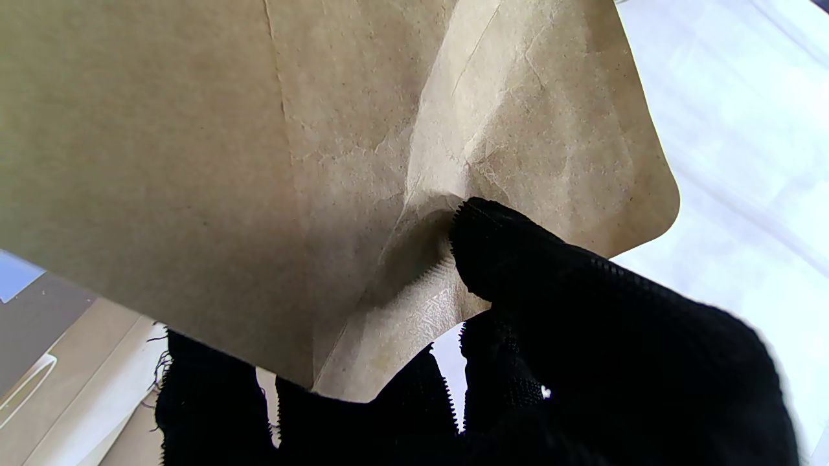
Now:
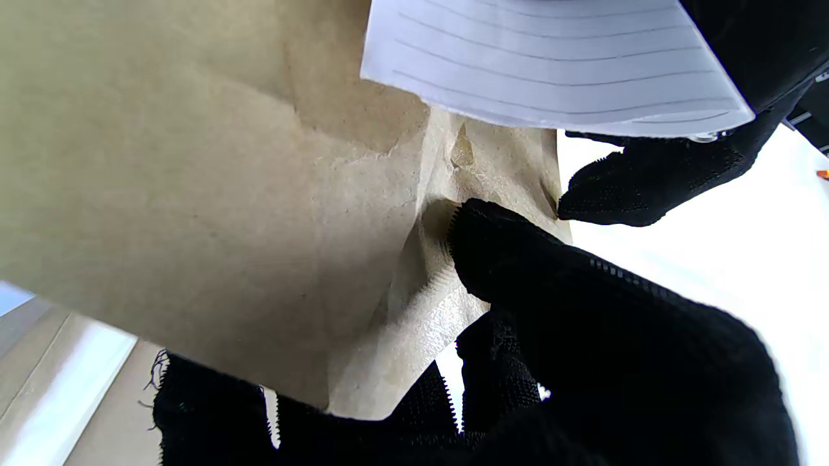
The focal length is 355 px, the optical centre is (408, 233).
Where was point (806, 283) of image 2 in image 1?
out of view
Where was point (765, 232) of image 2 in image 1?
out of view
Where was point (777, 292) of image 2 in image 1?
out of view
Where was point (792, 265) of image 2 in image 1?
out of view
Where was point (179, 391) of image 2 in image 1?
on the gripper
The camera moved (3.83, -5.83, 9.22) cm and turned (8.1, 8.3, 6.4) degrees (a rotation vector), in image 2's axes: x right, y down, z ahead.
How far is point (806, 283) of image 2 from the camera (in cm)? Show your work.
In image 1: out of view, so can't triangulate
Estimated depth ≈ 67.7 cm
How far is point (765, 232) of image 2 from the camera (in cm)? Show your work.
In image 1: out of view, so can't triangulate
Estimated depth ≈ 70.4 cm
